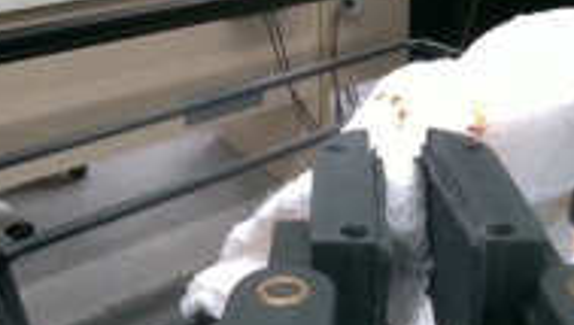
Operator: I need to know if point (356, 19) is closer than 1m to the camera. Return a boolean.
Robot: false
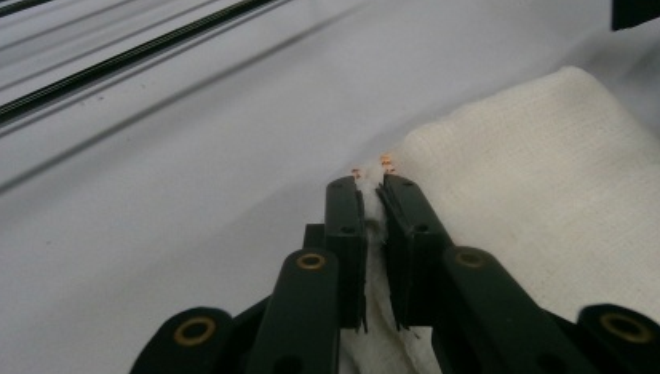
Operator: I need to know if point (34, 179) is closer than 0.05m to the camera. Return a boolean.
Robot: false
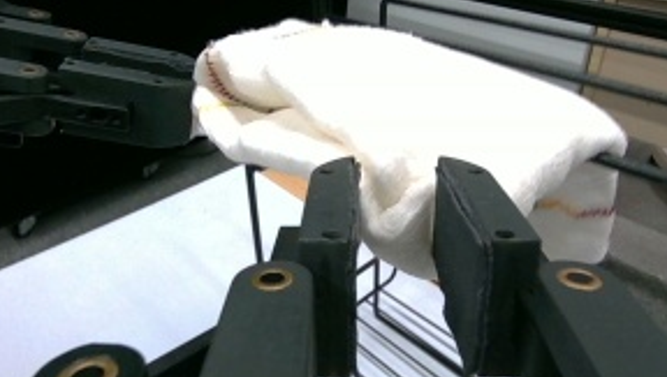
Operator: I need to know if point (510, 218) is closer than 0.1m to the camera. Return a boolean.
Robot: true
